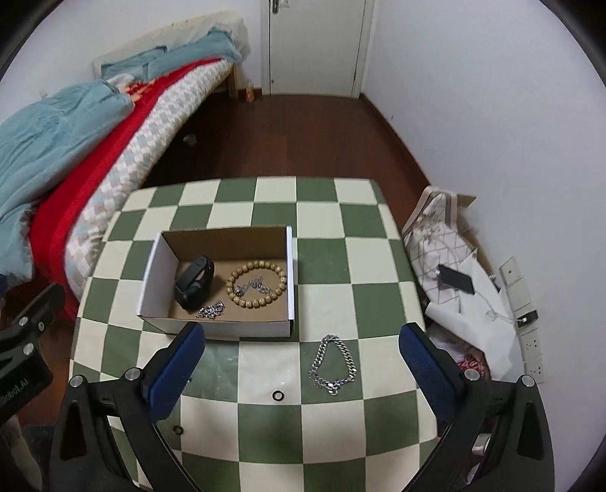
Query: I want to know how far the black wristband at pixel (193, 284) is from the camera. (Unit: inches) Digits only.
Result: 10.1
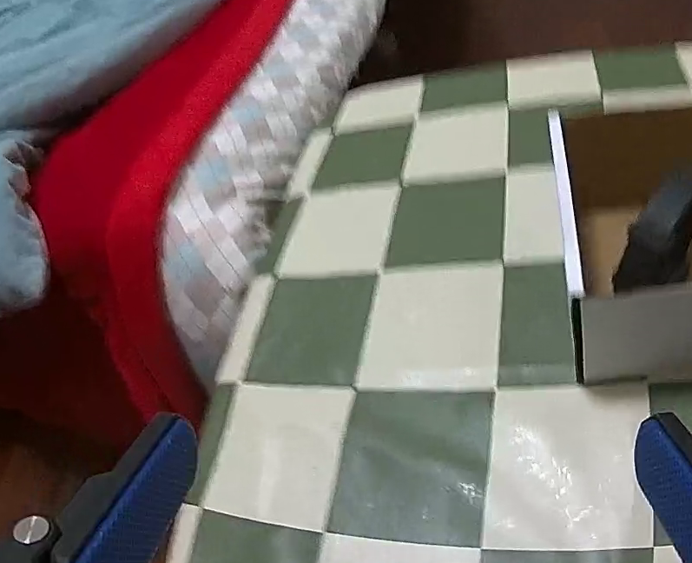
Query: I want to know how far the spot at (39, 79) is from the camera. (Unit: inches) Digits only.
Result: 19.7
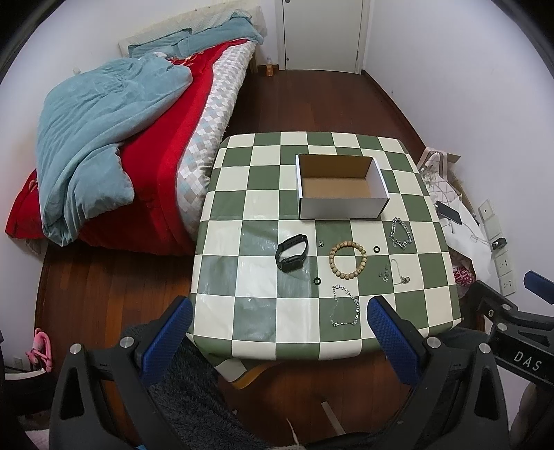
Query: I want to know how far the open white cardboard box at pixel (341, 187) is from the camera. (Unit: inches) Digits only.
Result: 17.8
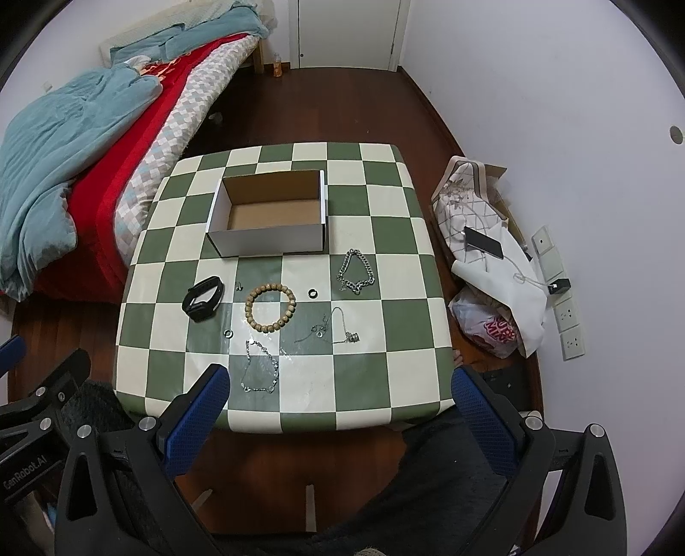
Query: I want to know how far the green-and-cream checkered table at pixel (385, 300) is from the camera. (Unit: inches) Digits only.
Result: 15.1
